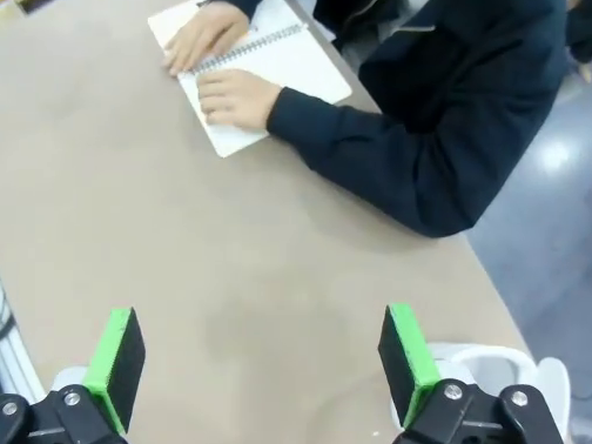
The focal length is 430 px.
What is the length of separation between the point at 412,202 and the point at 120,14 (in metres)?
0.547

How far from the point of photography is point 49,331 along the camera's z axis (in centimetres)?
49.0

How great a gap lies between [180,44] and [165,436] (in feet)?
1.735

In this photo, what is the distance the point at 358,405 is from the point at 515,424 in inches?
17.90

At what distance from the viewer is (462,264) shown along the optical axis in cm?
54.1

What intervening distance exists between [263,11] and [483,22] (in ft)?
1.130

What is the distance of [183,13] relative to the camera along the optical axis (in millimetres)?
607

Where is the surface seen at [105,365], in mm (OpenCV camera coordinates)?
(-52, 39, 103)

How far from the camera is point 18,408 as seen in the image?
8.0cm

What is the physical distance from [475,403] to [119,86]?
0.623 meters

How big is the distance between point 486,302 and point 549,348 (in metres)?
1.189

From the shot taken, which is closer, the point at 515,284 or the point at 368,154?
the point at 368,154

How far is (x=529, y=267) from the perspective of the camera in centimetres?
146.0

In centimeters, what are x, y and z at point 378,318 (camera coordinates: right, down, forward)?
(10.4, 12.2, 52.0)

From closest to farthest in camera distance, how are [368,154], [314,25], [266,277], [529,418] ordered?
[529,418] < [368,154] < [266,277] < [314,25]

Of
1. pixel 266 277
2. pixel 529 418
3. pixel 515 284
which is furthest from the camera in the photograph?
pixel 515 284

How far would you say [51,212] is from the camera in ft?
1.728

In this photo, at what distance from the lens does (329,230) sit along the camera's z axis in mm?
542

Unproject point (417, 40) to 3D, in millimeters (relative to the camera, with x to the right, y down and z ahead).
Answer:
(162, -241, 517)

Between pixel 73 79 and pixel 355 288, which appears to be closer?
pixel 355 288

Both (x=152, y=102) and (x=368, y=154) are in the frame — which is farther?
(x=152, y=102)

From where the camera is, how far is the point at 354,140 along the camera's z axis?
0.494m

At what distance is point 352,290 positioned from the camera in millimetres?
526
